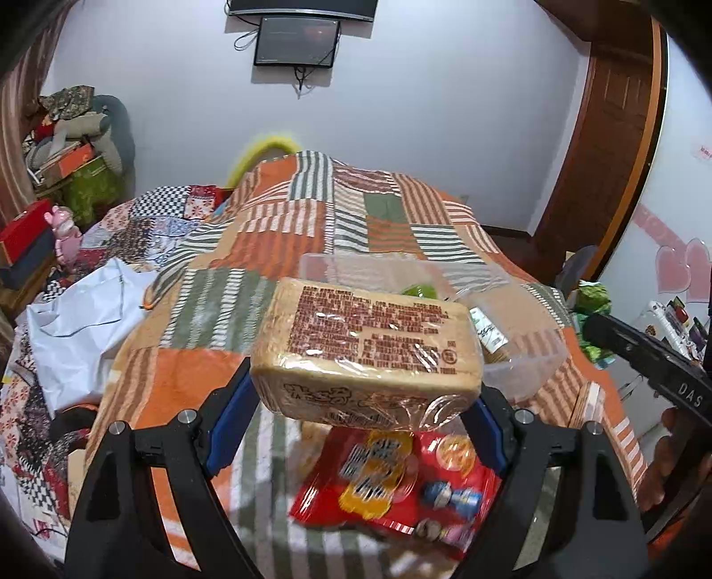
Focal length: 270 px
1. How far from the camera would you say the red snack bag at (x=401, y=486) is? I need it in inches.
The range from the camera to the red snack bag at (x=401, y=486) is 4.9 inches.
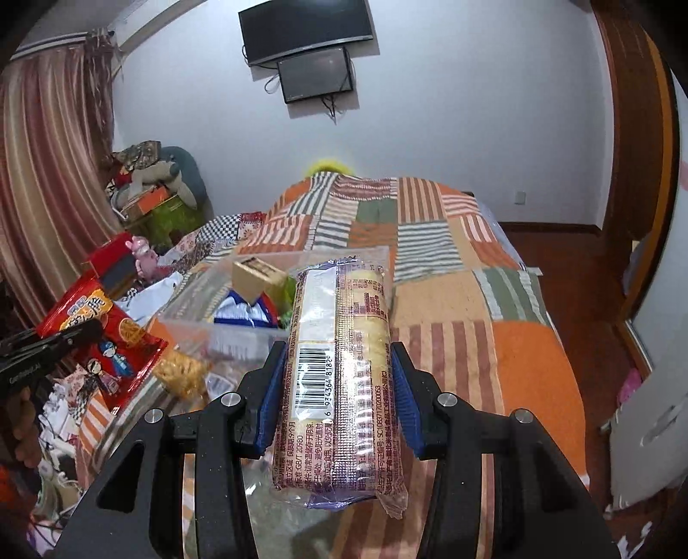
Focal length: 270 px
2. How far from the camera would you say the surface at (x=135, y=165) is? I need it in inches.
The range from the camera to the surface at (x=135, y=165) is 54.8 inches.
